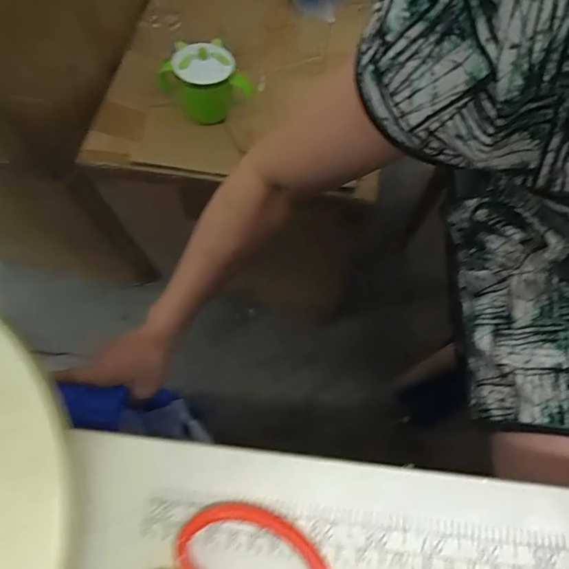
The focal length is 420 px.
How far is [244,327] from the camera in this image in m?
0.855

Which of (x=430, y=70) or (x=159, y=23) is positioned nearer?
(x=430, y=70)

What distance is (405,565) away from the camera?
0.628 ft

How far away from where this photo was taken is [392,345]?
2.913 ft

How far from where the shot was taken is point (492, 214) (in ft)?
1.586

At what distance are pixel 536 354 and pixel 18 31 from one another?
3.319 feet

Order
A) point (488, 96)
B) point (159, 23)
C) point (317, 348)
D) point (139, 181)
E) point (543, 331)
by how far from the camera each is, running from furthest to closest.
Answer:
point (317, 348) → point (159, 23) → point (139, 181) → point (543, 331) → point (488, 96)

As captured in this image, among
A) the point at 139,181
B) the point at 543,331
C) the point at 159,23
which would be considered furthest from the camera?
the point at 159,23

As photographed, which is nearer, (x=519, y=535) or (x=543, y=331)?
(x=519, y=535)

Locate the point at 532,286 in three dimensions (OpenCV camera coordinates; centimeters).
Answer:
(25.3, 0.2, 42.3)

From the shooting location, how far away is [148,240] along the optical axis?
63.6 centimetres

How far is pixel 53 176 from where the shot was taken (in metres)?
0.584

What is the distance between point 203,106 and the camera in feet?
1.782

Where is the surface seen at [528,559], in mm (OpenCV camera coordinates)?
(113, 127, 192)

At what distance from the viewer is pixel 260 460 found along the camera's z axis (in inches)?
8.21

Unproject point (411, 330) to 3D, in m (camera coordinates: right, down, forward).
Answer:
(0.270, 0.097, 0.881)

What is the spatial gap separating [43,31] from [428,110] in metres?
0.893

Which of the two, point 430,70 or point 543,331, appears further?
point 543,331

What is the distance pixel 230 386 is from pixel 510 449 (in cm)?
58.8

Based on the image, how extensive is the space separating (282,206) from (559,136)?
0.793 ft

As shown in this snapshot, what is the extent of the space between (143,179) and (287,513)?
468 millimetres

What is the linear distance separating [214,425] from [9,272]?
595 millimetres

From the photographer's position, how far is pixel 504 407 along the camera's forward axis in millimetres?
408
